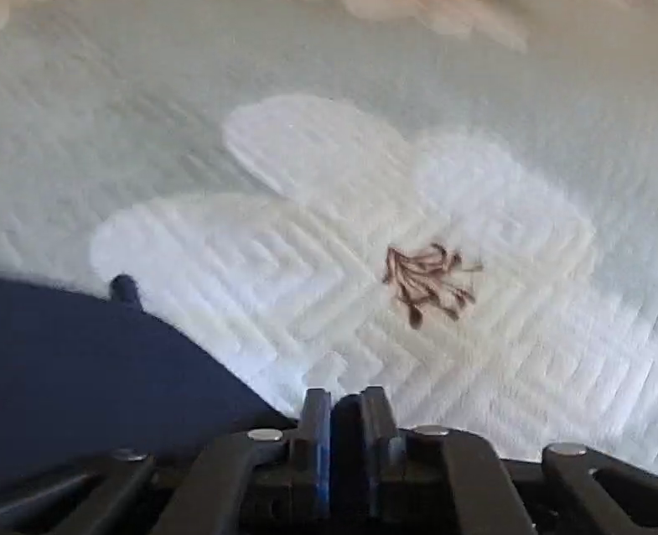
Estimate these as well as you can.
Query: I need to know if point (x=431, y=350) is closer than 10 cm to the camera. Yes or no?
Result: no
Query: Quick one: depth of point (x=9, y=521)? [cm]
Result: about 7.0 cm
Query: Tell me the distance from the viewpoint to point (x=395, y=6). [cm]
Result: about 43.5 cm
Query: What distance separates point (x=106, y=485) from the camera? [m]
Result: about 0.079 m
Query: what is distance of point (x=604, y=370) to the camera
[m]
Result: about 0.226 m
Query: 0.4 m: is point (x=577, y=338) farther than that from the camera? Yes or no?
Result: no
